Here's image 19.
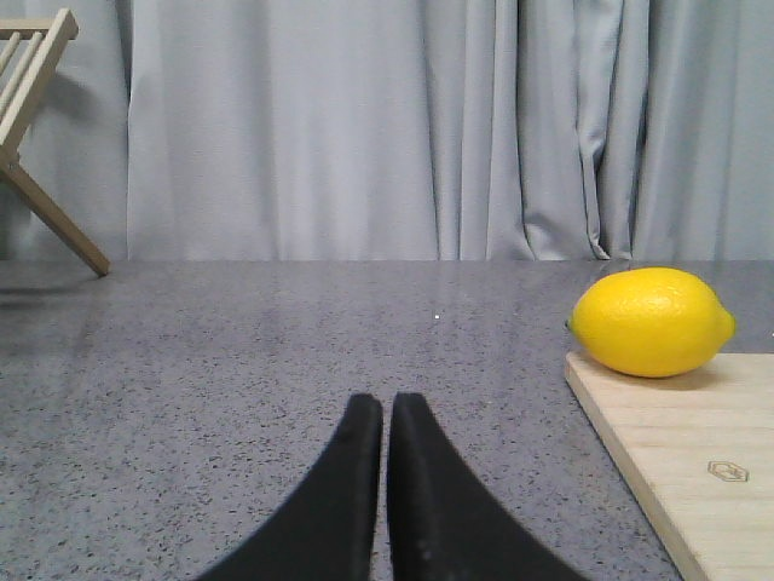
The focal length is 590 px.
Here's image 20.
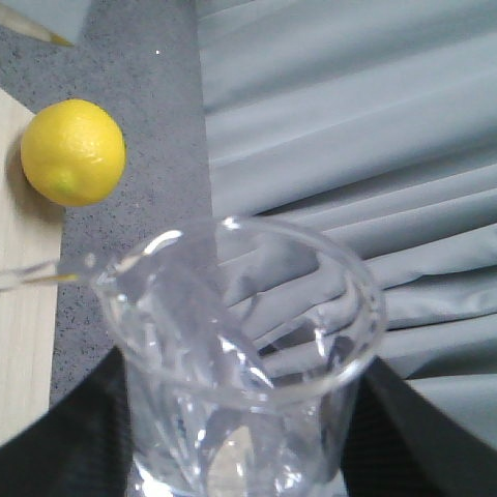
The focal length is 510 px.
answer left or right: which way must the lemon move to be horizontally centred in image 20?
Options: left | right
right
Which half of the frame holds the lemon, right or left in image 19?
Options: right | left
right
